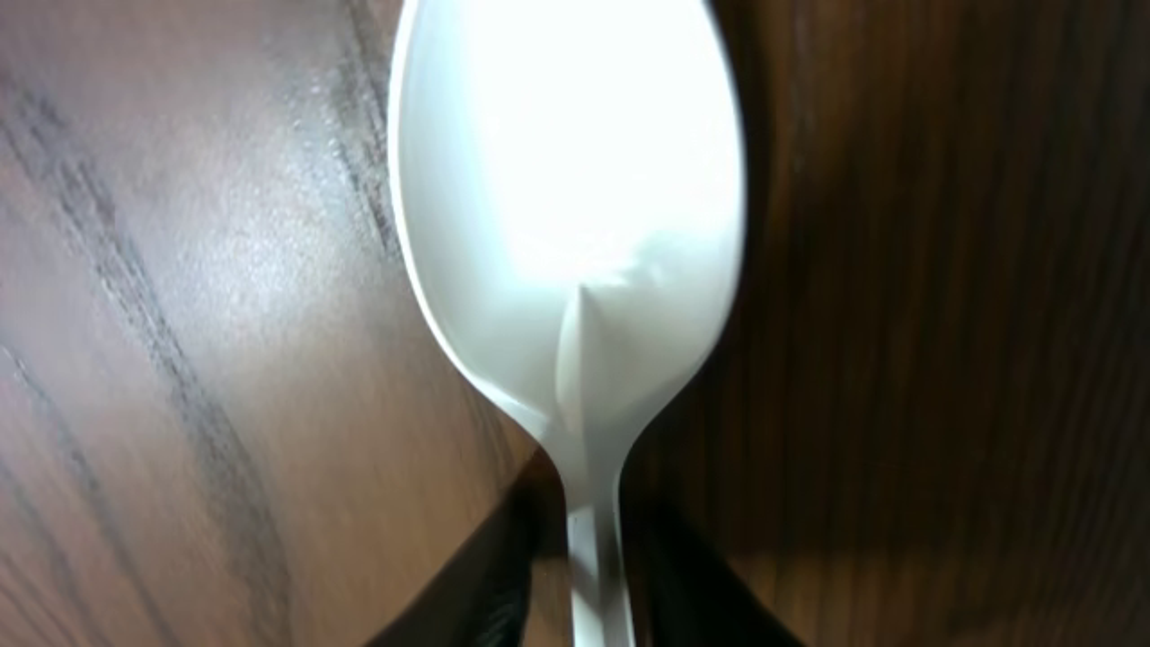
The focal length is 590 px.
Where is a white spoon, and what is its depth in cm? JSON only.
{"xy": [565, 150], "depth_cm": 6.5}
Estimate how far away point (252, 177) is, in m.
0.072
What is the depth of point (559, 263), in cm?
7.1
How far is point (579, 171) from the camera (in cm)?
6.6
